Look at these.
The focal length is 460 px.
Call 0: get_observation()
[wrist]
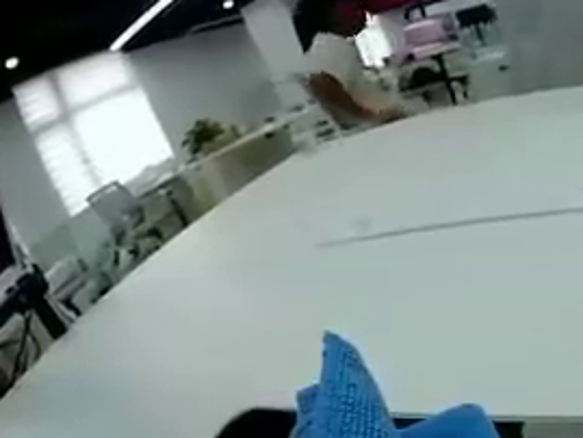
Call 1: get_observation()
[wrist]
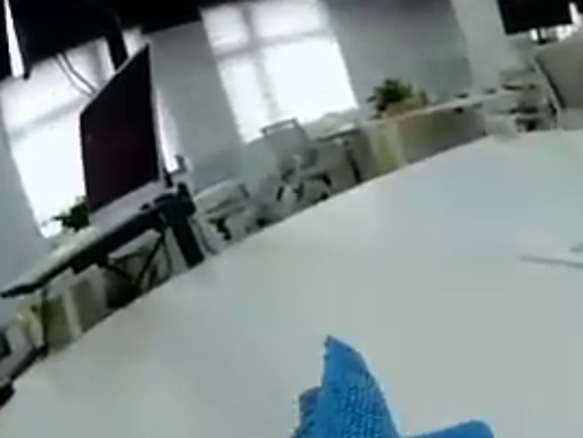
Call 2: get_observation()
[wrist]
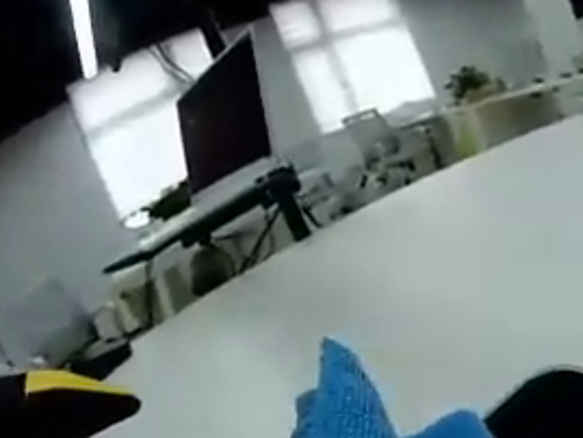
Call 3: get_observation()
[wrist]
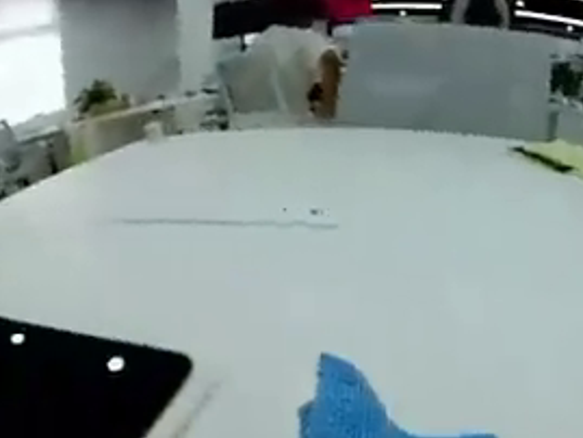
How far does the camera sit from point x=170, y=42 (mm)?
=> 5970
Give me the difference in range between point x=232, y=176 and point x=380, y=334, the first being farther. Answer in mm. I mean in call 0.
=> 3409
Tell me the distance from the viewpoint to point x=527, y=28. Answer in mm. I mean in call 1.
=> 3163
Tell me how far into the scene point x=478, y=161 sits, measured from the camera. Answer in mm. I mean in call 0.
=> 467
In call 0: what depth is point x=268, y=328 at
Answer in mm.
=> 309
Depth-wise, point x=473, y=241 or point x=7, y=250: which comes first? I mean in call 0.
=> point x=473, y=241
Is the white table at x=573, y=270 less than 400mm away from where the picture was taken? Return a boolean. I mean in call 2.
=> True
